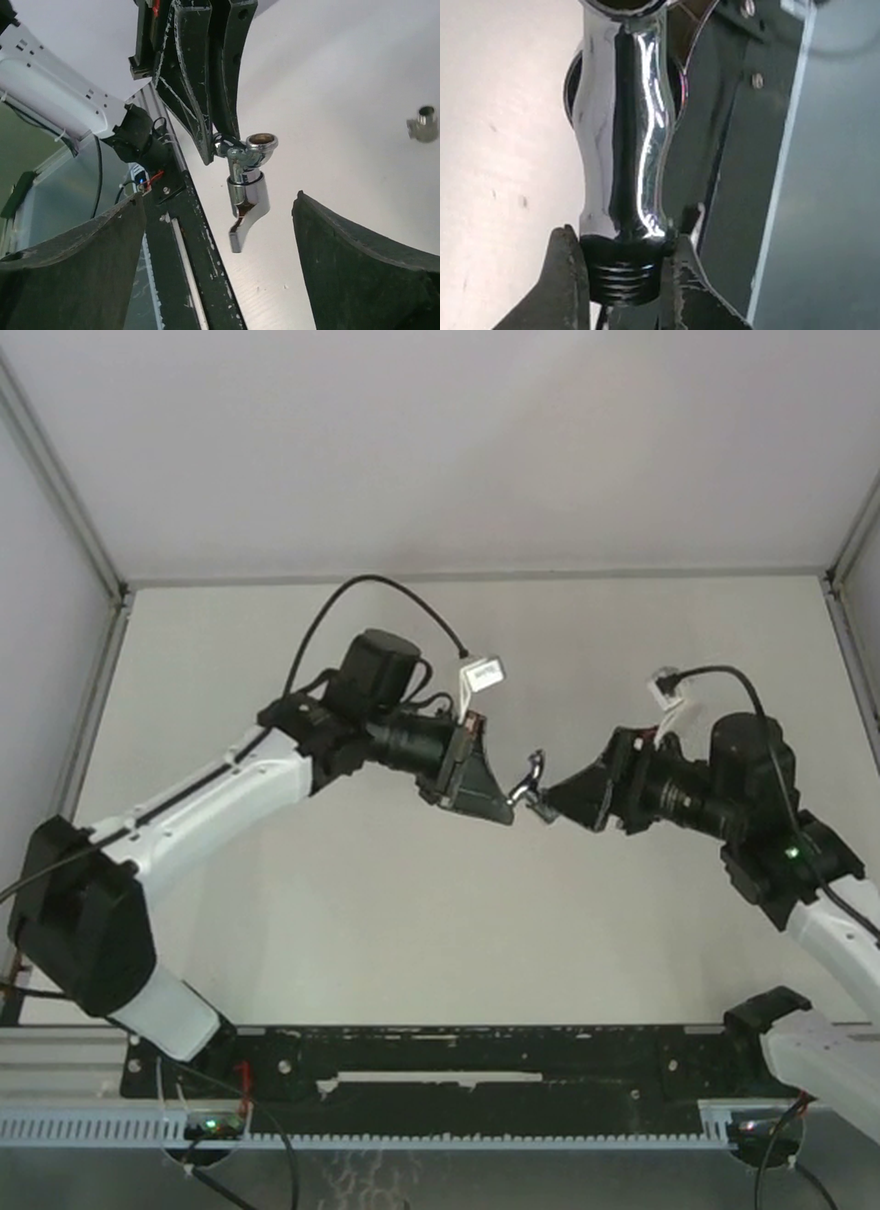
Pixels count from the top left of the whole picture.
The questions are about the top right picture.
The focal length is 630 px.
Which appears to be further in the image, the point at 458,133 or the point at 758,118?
the point at 758,118

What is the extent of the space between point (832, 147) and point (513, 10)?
29.5 centimetres

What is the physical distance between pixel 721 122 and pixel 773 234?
3.87 inches

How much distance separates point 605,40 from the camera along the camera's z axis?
110mm

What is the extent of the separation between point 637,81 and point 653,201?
0.084ft

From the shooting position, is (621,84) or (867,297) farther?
(867,297)

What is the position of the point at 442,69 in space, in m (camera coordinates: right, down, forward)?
(-0.116, -0.051, 0.332)

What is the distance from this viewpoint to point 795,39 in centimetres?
50.6

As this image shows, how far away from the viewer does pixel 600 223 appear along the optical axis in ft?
0.411

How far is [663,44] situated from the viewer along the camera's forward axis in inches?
4.59

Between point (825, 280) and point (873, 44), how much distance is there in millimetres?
217

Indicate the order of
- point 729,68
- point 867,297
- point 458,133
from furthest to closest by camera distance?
point 867,297 → point 729,68 → point 458,133

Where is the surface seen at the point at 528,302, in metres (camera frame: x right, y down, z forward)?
(-0.020, 0.021, 0.095)

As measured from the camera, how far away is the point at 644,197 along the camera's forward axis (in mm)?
124

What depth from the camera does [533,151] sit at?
0.365 metres

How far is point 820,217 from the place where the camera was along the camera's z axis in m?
0.521

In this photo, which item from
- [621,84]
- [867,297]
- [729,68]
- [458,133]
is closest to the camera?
[621,84]

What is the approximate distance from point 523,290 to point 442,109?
0.366 feet

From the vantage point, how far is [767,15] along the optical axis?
484mm

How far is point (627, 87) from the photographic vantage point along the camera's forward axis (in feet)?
0.375

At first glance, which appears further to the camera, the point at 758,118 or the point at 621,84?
the point at 758,118

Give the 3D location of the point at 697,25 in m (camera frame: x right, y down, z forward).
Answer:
(0.009, -0.035, 0.157)

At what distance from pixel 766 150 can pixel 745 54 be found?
73mm
